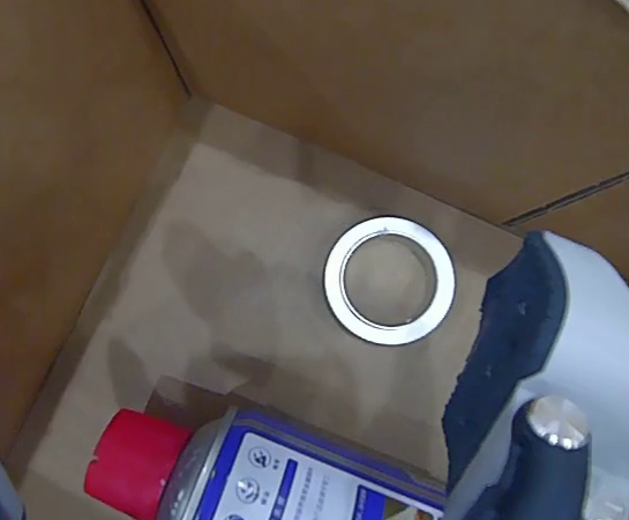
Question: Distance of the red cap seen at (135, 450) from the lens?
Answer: 17.8 cm

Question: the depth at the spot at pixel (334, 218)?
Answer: 23.2 cm

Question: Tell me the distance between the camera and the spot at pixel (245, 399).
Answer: 22.5 cm

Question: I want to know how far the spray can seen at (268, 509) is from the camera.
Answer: 16.1 cm

